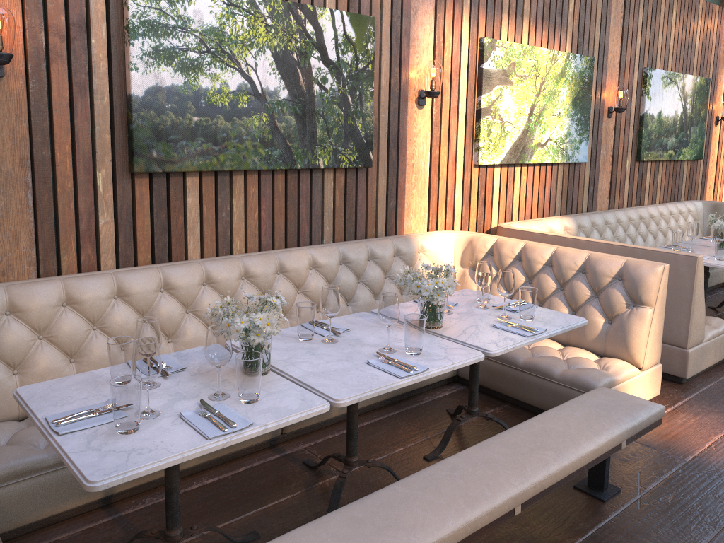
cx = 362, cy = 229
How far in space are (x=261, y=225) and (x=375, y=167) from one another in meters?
0.99

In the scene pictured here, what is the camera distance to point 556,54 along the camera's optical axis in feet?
18.1

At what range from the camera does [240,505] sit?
265cm

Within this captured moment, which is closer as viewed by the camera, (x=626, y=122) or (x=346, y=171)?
(x=346, y=171)

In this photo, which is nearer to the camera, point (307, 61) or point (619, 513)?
point (619, 513)

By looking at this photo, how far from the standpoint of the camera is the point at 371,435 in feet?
10.8

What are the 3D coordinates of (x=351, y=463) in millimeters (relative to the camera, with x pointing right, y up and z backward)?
(-44, -1013, -2707)

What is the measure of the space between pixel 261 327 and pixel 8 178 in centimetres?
161

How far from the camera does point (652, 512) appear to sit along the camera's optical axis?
266 cm

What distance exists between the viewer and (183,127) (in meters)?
3.38

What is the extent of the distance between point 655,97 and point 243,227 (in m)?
5.18

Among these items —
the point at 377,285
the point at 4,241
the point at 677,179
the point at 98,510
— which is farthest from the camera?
the point at 677,179

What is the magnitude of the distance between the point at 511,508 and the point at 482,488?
4.6 inches

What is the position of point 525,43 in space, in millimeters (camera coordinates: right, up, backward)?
(1391, 1580, -5318)

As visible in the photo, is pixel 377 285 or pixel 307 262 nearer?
pixel 307 262

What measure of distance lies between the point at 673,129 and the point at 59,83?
6.59 m

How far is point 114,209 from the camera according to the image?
10.8 feet

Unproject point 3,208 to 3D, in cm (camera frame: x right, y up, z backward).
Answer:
(-168, 10, -294)

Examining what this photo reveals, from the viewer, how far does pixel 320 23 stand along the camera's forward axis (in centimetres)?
387

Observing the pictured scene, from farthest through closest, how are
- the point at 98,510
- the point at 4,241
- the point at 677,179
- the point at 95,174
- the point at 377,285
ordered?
the point at 677,179 → the point at 377,285 → the point at 95,174 → the point at 4,241 → the point at 98,510

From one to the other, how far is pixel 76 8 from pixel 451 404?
292 cm

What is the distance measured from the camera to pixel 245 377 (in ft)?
6.73

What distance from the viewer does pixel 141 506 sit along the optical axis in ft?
8.63
